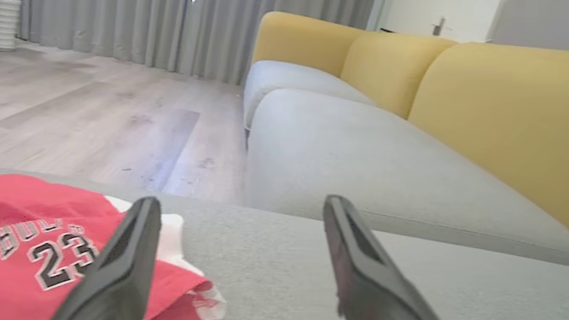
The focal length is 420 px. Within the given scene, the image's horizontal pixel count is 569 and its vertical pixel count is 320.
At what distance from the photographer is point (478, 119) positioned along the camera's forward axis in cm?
128.1

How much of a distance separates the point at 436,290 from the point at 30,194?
351mm

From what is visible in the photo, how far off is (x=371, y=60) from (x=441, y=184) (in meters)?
1.628

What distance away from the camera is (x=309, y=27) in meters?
2.826

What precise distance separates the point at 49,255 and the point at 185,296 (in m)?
0.089

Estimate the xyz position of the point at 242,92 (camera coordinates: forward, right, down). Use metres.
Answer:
(3.292, -0.331, -0.528)

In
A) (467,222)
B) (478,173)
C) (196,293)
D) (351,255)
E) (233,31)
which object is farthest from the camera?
(233,31)

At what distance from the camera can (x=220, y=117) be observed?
2413 millimetres

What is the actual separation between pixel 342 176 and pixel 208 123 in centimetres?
159.4

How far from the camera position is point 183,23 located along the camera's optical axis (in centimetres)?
351.2

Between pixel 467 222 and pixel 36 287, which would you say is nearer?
pixel 36 287

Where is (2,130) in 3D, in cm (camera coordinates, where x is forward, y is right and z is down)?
(145.0, -105.0, -11.1)

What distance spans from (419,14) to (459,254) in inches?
97.25

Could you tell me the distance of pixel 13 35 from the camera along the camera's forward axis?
9.144 feet

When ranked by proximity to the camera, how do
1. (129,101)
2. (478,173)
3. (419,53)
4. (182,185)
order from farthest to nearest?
(129,101) > (419,53) > (182,185) > (478,173)

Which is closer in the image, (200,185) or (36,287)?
(36,287)

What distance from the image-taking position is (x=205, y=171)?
1.570 meters

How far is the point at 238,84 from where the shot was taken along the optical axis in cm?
360.2

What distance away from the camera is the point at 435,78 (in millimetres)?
1625

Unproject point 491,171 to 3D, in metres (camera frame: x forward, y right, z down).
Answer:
(1.146, 0.538, 0.031)

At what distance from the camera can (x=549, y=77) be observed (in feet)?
3.497

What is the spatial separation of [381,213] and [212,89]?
8.811 ft

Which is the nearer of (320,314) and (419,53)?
(320,314)
